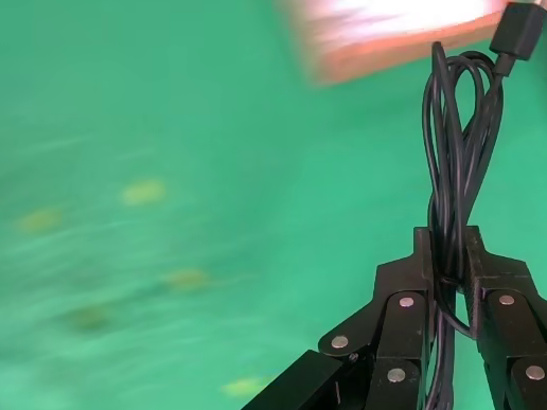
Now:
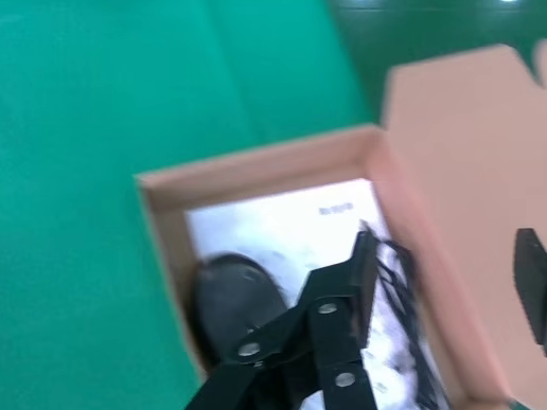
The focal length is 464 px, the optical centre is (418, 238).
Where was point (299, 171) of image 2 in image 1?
out of view
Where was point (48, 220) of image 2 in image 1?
out of view
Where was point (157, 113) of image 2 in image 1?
out of view
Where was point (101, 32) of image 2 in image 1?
out of view
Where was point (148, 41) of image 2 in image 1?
out of view
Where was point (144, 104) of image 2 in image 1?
out of view
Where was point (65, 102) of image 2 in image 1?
out of view
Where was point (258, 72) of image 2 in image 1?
out of view
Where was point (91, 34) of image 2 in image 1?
out of view
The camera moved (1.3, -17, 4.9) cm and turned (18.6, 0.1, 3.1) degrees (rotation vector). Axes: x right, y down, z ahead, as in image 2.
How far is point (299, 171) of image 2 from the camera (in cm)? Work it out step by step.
Match in image 1: out of view, so can't triangulate
Depth ≈ 37.7 cm
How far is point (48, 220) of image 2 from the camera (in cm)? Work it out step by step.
Match in image 1: out of view, so can't triangulate
Depth ≈ 30.5 cm
